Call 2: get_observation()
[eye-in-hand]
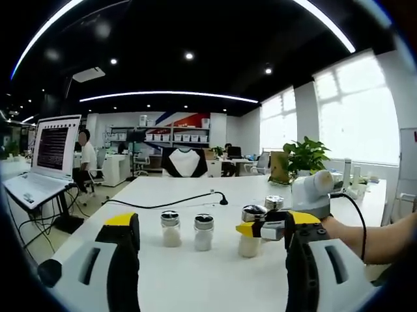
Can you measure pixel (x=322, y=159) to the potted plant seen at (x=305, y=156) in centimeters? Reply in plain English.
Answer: 14 cm or so.
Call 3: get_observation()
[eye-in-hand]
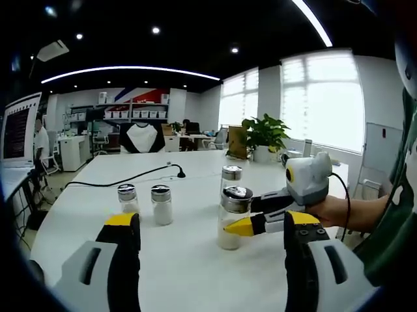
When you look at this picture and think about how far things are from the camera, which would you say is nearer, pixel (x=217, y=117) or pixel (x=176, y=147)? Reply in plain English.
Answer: Pixel (x=176, y=147).
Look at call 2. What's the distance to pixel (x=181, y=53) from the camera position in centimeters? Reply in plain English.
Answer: Somewhere near 213 cm.
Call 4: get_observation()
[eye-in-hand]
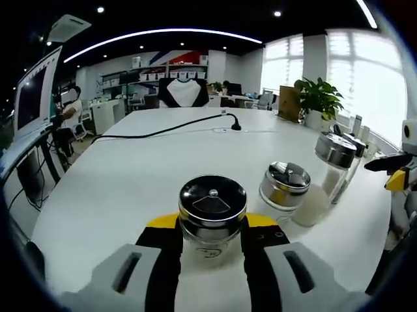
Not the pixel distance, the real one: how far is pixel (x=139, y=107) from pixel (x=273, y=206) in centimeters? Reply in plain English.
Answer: Roughly 506 cm in a straight line.
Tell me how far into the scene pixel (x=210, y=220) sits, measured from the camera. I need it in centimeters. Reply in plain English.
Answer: Roughly 7 cm from the viewpoint.
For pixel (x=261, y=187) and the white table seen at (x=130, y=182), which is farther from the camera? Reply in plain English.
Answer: It's the white table seen at (x=130, y=182).
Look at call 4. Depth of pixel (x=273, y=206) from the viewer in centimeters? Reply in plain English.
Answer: Pixel (x=273, y=206) sits about 10 cm away.
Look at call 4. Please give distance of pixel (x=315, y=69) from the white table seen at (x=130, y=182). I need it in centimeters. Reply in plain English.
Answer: Roughly 310 cm in a straight line.
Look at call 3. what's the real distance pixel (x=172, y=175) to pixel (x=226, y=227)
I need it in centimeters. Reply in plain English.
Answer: That's roughly 46 cm.
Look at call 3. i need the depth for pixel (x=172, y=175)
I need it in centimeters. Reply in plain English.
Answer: Approximately 60 cm.
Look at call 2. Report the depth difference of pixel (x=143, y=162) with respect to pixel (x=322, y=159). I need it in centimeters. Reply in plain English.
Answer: Pixel (x=143, y=162) sits 346 cm further back.
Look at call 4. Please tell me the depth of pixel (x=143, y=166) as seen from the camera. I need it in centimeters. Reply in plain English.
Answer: It's roughly 25 cm from the lens.
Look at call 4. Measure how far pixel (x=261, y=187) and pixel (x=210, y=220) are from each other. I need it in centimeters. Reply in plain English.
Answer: ~6 cm
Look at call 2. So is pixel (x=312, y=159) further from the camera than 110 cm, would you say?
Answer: no
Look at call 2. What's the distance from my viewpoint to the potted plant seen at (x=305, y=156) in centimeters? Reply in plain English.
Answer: 77 cm.
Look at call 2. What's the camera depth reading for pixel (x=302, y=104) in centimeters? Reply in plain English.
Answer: The depth is 239 cm.
